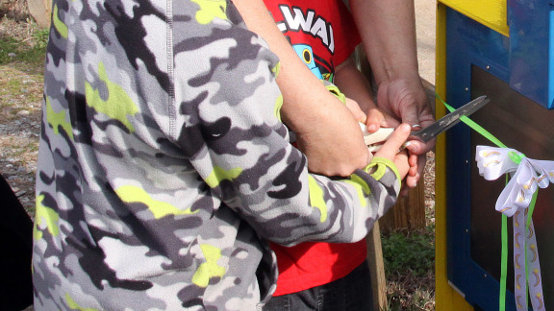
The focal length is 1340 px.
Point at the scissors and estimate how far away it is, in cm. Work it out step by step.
Location: (448, 121)
Edge pixels: (404, 144), (488, 98)
Size in pixels = sqrt((488 - 404)**2 + (144 - 98)**2) = 96 px
True size ~ 10.2 cm
Depth = focal length * true size / size in pixels = 1340 * 10.2 / 96 = 142.4 cm
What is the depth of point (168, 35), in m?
1.206
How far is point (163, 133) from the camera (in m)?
1.215
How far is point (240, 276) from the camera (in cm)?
130.7
